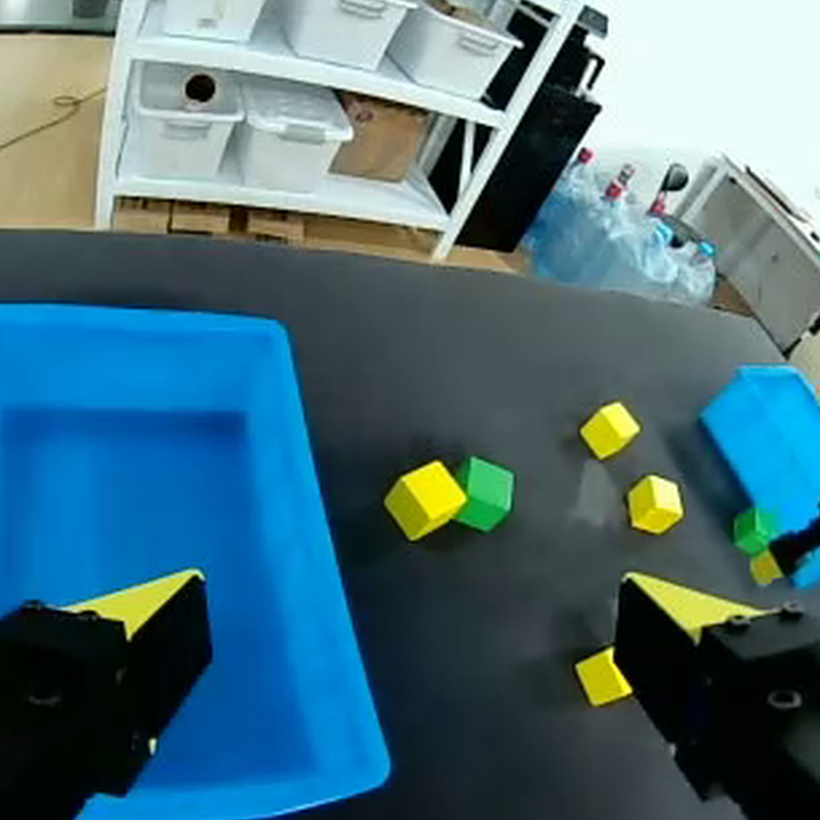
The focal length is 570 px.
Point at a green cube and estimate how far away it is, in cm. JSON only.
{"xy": [487, 485], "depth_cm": 33.5}
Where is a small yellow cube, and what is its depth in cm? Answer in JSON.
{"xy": [603, 684], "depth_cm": 28.1}
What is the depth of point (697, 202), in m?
2.546
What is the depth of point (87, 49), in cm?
197.8
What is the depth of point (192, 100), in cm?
118.7
